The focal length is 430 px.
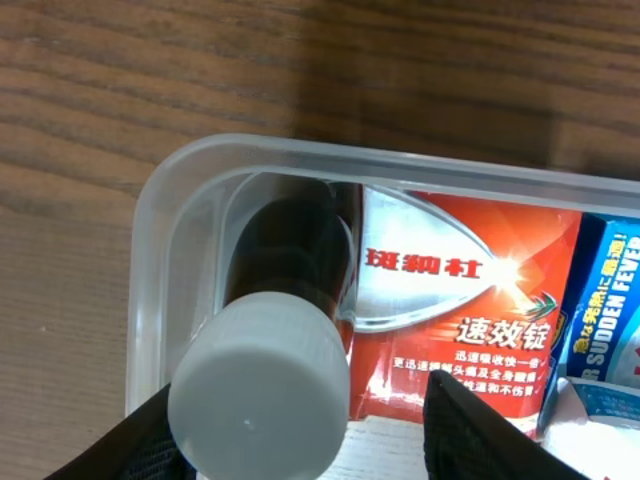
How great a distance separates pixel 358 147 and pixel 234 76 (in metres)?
0.06

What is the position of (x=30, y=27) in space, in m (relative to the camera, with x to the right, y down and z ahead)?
(-0.112, -0.082, 0.162)

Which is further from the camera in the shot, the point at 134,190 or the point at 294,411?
the point at 134,190

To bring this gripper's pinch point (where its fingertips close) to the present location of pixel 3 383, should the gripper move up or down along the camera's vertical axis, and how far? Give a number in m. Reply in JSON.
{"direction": "down", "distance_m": 0.037}

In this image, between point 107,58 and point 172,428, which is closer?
point 172,428

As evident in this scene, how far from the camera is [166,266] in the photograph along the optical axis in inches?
7.28

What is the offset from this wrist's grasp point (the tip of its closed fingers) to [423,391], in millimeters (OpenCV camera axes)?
(40, 18, 55)

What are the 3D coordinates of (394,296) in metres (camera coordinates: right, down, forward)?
(0.024, 0.019, 0.144)

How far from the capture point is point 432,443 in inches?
3.48

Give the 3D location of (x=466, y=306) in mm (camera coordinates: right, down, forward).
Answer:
(47, 22, 143)

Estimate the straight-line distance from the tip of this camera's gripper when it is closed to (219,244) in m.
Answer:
0.10

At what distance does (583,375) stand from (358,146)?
0.12 m

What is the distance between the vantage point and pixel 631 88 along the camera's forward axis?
16.1 cm

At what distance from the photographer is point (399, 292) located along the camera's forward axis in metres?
0.14

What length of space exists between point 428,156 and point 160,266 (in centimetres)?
12.0

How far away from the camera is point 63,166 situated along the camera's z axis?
0.576ft

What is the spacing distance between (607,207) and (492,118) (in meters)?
0.06

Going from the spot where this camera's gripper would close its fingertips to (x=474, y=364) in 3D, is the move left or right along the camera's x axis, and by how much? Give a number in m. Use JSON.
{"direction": "right", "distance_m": 0.056}

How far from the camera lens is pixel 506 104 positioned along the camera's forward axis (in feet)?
0.54

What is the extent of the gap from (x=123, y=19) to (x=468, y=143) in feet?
0.46

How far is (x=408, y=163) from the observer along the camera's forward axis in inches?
6.68

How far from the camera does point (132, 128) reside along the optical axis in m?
0.17

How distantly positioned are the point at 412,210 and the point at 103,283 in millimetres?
138

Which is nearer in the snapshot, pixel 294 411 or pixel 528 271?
pixel 294 411

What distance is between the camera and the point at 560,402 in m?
0.15

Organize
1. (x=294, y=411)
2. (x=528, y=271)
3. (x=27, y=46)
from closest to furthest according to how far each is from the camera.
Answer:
(x=294, y=411) → (x=528, y=271) → (x=27, y=46)

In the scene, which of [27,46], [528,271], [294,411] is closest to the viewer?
[294,411]
